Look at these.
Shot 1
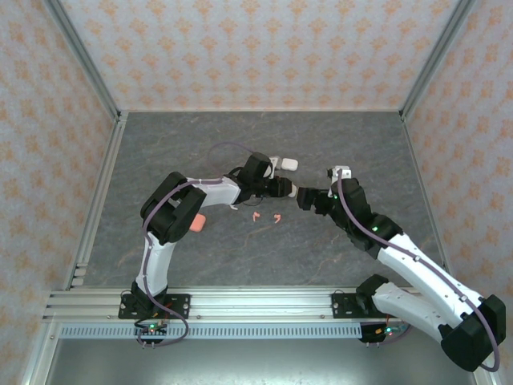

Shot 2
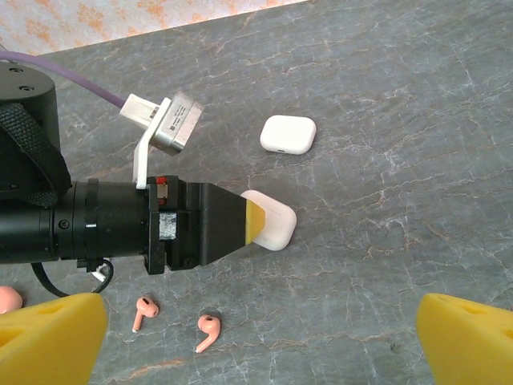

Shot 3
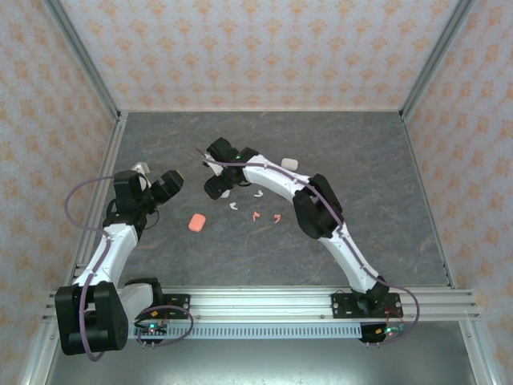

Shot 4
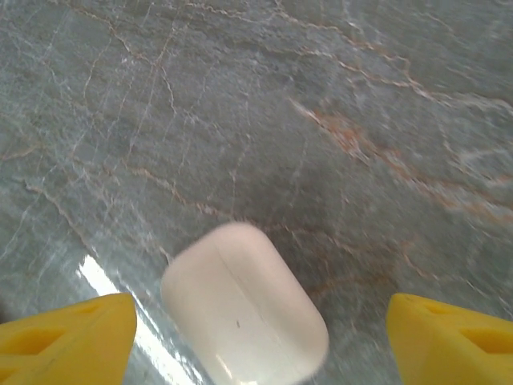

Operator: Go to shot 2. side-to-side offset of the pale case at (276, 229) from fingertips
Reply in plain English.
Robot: Centering the tool tip on the pale case at (276, 229) calls for a sideways translation of 0.6 inches to the right.
